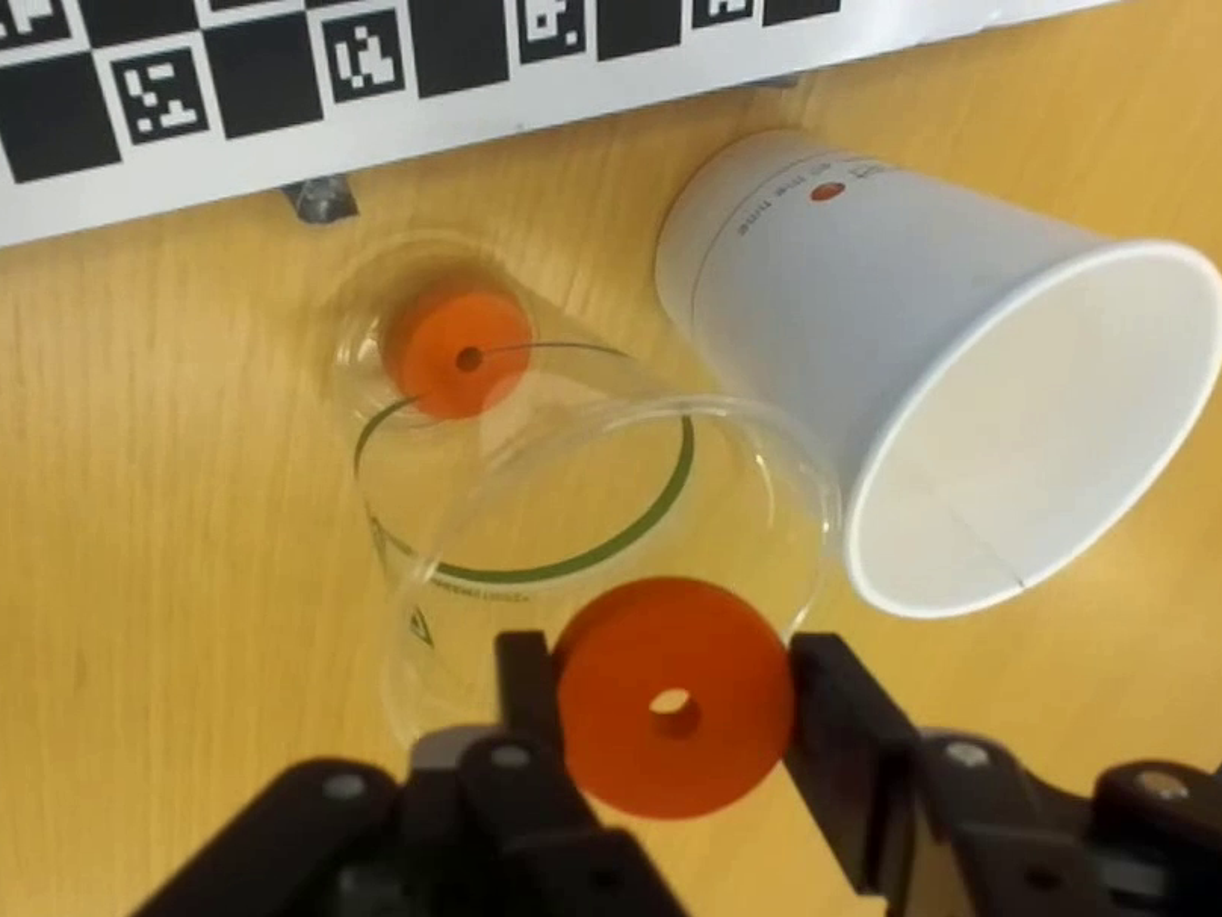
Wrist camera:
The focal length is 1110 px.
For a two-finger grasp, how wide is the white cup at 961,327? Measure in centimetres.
11.3 cm

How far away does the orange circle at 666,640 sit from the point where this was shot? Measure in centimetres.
15.9 cm

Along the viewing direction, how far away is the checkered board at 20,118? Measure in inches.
7.8 in

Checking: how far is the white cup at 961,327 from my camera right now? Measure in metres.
0.199 m

